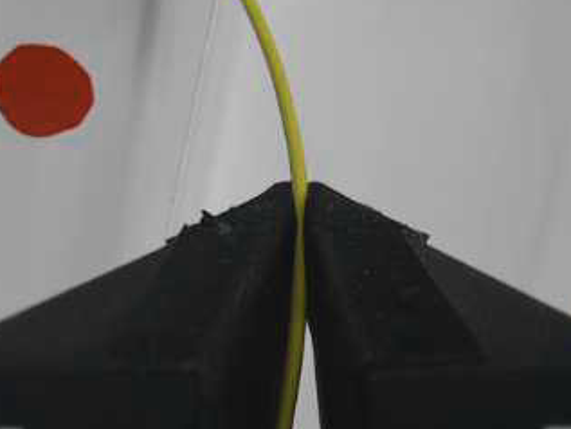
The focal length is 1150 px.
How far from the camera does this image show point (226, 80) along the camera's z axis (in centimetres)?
20.3

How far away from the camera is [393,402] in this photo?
0.242ft

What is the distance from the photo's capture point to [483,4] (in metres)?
0.218

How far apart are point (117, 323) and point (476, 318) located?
0.029m

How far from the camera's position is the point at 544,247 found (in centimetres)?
23.7

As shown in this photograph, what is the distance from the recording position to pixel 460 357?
83mm

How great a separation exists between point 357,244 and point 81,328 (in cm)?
4.4

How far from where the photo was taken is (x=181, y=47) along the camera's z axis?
186 mm

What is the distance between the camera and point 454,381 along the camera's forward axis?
0.076 metres

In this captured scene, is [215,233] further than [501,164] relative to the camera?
No

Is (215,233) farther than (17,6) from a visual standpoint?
No

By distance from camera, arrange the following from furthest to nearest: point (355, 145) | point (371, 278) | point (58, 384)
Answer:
point (355, 145), point (371, 278), point (58, 384)

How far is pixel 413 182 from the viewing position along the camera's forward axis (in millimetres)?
231

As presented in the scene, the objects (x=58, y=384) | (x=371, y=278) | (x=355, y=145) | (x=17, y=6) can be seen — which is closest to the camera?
(x=58, y=384)

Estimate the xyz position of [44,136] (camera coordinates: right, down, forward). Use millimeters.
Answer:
(-40, -13, 190)

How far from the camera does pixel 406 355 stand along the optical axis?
0.282ft

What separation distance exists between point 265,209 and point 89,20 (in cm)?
6.1

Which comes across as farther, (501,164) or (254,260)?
(501,164)

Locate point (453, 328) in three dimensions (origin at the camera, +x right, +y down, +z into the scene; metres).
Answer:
(0.013, 0.009, 0.091)

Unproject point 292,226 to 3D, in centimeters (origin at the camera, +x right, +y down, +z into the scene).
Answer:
(0.1, 0.2, 15.0)

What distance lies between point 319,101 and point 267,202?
8.1 centimetres

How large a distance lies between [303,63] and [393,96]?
0.019 meters
